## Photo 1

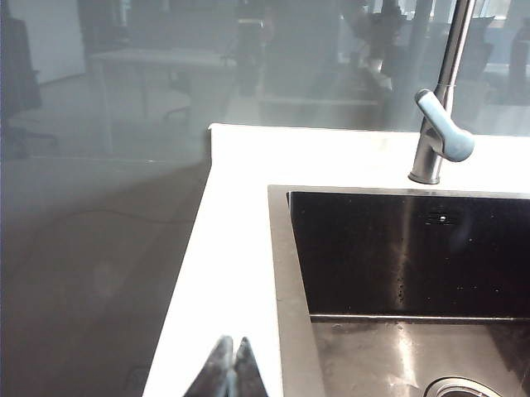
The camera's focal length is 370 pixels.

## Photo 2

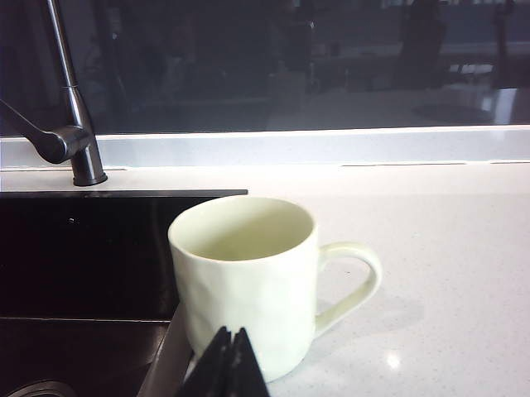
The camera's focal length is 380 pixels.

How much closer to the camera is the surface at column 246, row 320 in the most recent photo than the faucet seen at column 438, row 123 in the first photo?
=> 10.7 inches
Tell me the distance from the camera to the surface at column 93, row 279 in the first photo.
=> 28.0 inches
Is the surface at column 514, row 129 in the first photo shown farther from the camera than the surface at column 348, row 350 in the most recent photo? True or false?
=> true
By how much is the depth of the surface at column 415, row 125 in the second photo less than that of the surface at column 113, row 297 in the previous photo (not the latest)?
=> 5.4 inches
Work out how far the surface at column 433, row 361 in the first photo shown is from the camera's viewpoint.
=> 20.4 inches
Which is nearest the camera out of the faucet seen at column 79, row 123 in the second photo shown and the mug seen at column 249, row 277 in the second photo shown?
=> the mug
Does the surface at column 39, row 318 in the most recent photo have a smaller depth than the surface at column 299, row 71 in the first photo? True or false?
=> true
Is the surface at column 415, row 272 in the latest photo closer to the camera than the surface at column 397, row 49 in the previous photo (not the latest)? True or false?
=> true
